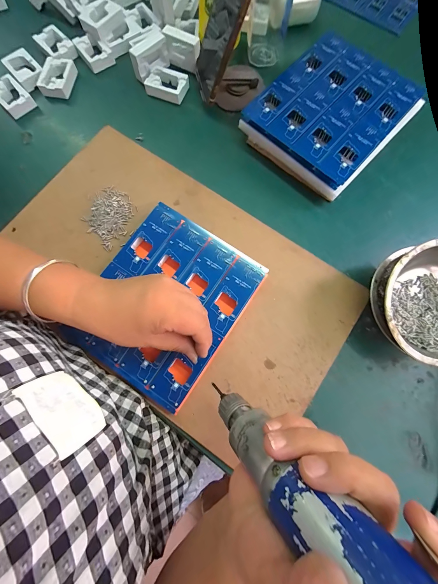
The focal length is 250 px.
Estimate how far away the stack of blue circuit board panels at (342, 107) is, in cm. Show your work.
Edges: (379, 61), (279, 166)
Physical size ≈ 20.0 cm
Size in pixels = sqrt((379 - 279)^2 + (166 - 61)^2) = 145 px
Distance from the camera = focal length * physical size / size in pixels = 250 * 20.0 / 145 = 34.5 cm
